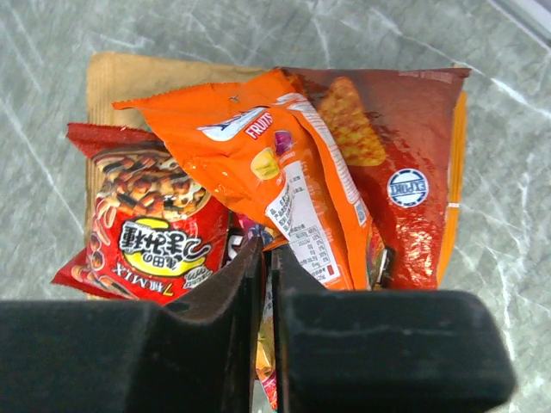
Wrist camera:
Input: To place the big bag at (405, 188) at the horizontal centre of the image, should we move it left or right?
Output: Left
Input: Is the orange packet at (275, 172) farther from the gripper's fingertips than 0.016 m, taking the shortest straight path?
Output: Yes
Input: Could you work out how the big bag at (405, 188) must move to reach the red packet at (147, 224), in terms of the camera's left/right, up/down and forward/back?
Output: 0.151 m to the left; 0.021 m down; 0.015 m back
